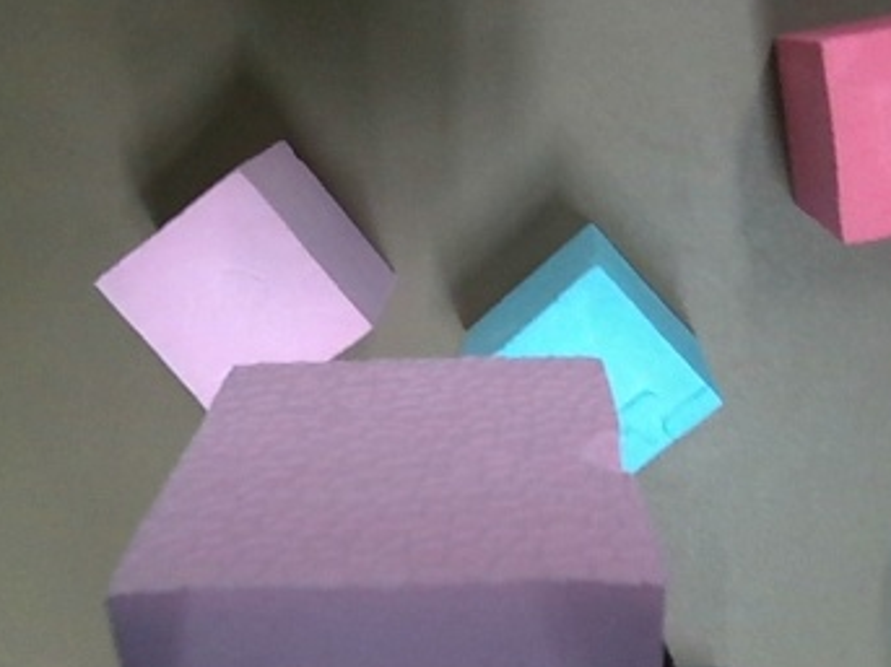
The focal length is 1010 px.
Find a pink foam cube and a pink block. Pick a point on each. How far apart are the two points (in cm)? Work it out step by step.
Pink foam cube: pixel (261, 276), depth ≈ 30.3 cm
Pink block: pixel (388, 595), depth ≈ 10.7 cm
Gap across the image ≈ 6.4 cm
Depth gap = 30.3 − 10.7 = 19.6 cm
Total distance = √(gap across the image² + depth gap²) = √(6.4² + 19.6²) = 20.6 cm
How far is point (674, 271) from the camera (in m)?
0.357
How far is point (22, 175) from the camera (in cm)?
35.8
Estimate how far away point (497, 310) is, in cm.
35.3
